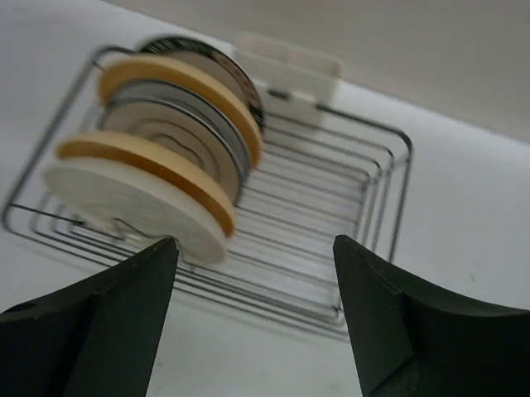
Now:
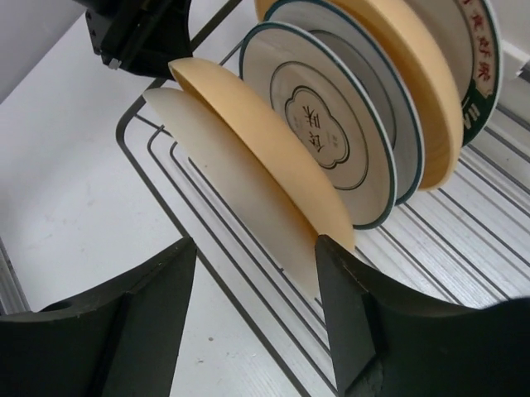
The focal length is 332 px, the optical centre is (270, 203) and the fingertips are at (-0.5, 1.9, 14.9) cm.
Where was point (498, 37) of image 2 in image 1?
[250, 79]
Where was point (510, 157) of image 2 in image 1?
[288, 139]
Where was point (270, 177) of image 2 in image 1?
[184, 182]
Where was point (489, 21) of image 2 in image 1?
[243, 72]
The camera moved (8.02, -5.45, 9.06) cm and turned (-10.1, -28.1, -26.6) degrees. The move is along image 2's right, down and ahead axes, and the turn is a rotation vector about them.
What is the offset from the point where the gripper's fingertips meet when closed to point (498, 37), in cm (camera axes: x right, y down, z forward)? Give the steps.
Match in image 1: (250, 79)
Lens distortion: small, but the parallax is too slight for a reliable depth
Estimated depth ≈ 18.7 cm
Right of the camera = (x - centre x) × depth / focal length = (498 - 270) × 18.7 / 332 = 12.8 cm
Down from the camera = (y - centre y) × depth / focal length = (37 - 203) × 18.7 / 332 = -9.3 cm
From the fingertips = (right, down, depth) - fingertips = (12.8, -9.3, 18.7) - (-0.5, 1.9, 14.9) = (13.3, -11.2, 3.8) cm
Is that point where the fingertips would close? no
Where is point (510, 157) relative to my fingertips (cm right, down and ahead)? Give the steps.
Match in image 1: (288, 139)
Lens distortion: small
Without the rotation = (288, 139) rotated by (10.1, 28.1, 26.6) degrees = (524, 120)
Shift in y = 120 - 157 = -37 px
Pixels from centre = 120 - 203 = -83 px
Depth = (focal length × move down - pixels from centre × move ahead) / shift = (332 × (-5.45) - (-83) × 9.06) / (-37) = (-1809.4 - (-751.98)) / (-37) = -1057.42 / (-37) = 28.6 cm
Right of the camera = (x - centre x) × depth / focal length = (510 - 270) × 28.6 / 332 = 20.7 cm
Down from the camera = (y - centre y) × depth / focal length = (157 - 203) × 28.6 / 332 = -4.0 cm
From the fingertips = (right, down, depth) - fingertips = (20.7, -4.0, 28.6) - (-0.5, 1.9, 14.9) = (21.2, -5.9, 13.7) cm
Is that point where the fingertips would close? no
